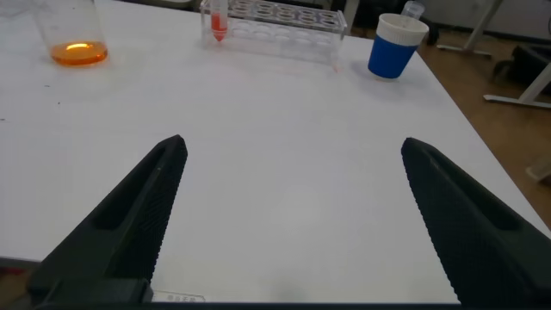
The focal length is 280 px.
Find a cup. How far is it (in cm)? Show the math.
Position in the image: (402, 31)
Edges: (391, 78), (405, 16)
Size in pixels = sqrt((405 - 391)^2 + (78 - 16)^2) = 64 px
Real size ≈ 10.2 cm
Depth = focal length * real size / size in pixels = 280 * 10.2 / 64 = 44.6 cm
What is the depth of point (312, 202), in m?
0.283
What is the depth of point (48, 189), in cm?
25.6
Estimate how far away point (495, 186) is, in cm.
33.3
